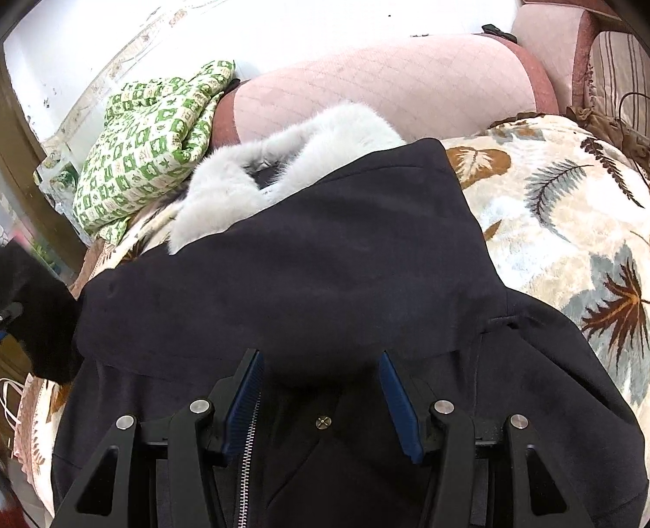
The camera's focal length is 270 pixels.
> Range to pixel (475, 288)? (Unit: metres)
Seen from the camera, pixel (475, 288) lies at a depth of 0.162 m.
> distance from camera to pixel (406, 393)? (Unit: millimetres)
Looking through the camera, pixel (406, 393) is about 83 mm away.
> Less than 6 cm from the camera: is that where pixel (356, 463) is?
Nope
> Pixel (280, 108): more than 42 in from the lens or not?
Nope
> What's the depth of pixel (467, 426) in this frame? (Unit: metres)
Along the camera's viewing axis, pixel (467, 426) is 0.061 m out.
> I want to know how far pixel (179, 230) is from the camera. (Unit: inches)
Pixel (179, 230) sits 12.6 in from the camera.
